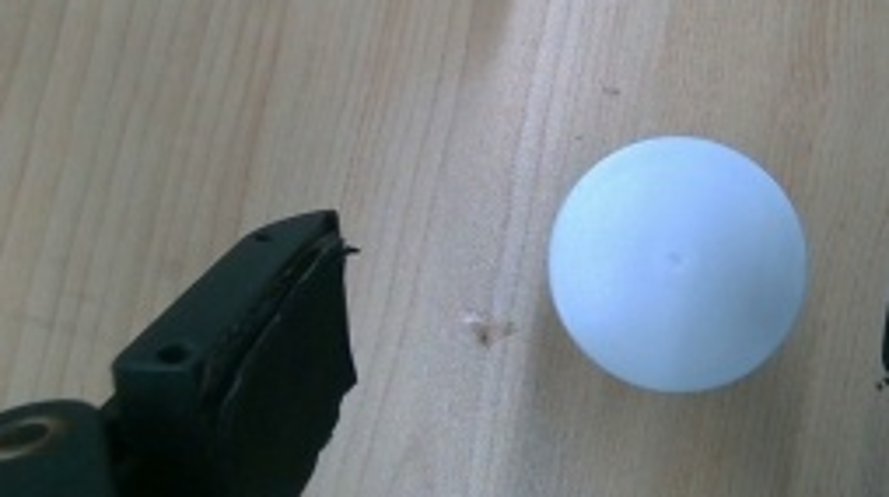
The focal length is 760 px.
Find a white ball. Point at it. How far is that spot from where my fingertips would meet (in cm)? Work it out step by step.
Where the fingertips would meet: pixel (604, 264), depth: about 11.4 cm
White ball: pixel (677, 243), depth: about 12.2 cm
Ahead = object depth - fingertip depth = 12.2 - 11.4 = 0.8 cm
Right of the fingertips: about 1.2 cm
Down from the fingertips: about -0.3 cm
Total distance = sqrt(ahead^2 + right^2 + down^2) = sqrt(0.8^2 + 1.2^2 + (-0.3)^2) = 1.5 cm
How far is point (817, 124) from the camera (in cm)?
17.1
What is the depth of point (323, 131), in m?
0.188
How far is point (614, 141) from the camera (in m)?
0.177
